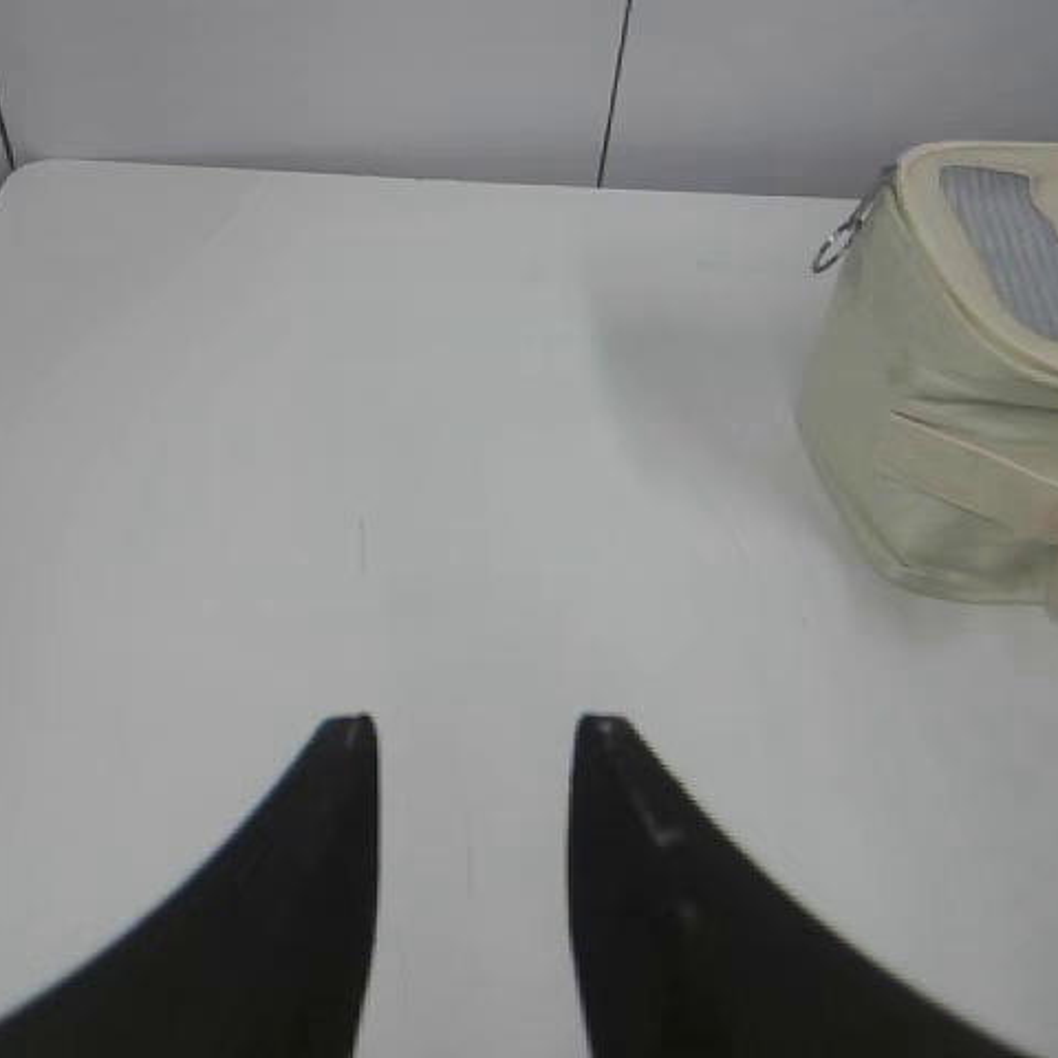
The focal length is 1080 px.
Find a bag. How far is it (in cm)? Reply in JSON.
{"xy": [975, 419], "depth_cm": 42.8}
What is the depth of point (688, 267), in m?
0.670
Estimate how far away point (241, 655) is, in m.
0.456
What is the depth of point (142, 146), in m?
0.751
